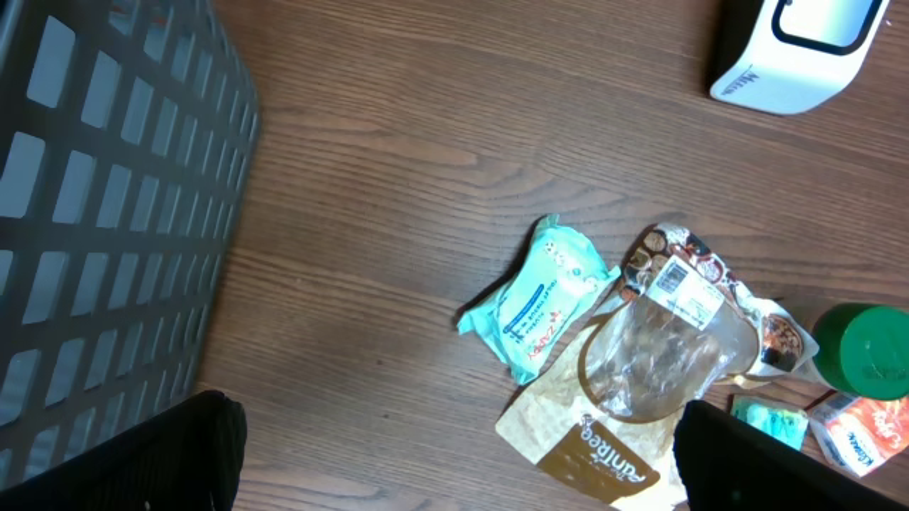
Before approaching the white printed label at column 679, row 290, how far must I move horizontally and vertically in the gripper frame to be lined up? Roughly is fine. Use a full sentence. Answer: To center the white printed label at column 679, row 290 on the tool axis, the gripper moves 0.17 meters to the right and 0.11 meters down.
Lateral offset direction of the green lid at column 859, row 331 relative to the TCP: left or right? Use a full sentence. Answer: Aligning the TCP with the green lid at column 859, row 331 requires a shift to the right.
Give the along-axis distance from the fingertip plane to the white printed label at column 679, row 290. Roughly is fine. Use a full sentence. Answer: Along where the gripper points, the separation between its tips and the white printed label at column 679, row 290 is 0.24 meters.
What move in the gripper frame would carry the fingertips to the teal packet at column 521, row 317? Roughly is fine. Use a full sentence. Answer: The fingertips will meet the teal packet at column 521, row 317 after a gripper-frame move of 0.05 meters to the right, 0.12 meters down and 0.23 meters forward.
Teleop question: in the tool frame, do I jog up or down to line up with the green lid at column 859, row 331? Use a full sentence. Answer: To aim directly at the green lid at column 859, row 331, the end effector must shift, in its own frame, down.
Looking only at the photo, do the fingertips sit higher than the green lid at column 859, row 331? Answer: No.
